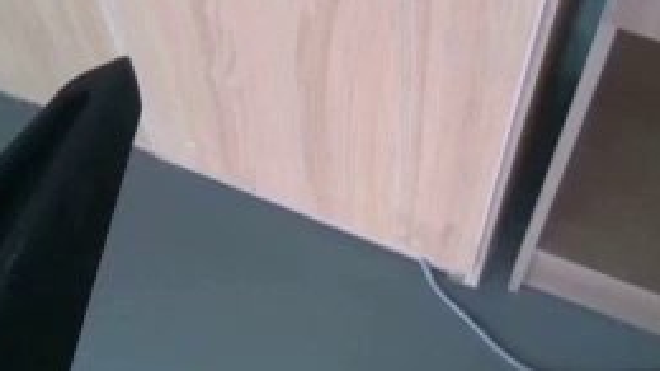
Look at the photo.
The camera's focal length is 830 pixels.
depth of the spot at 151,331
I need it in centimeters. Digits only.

113.1

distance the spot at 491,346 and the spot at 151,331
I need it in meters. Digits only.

0.446

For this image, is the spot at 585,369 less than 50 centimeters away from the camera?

no

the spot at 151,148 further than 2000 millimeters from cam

no

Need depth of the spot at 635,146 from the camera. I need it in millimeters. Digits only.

1077

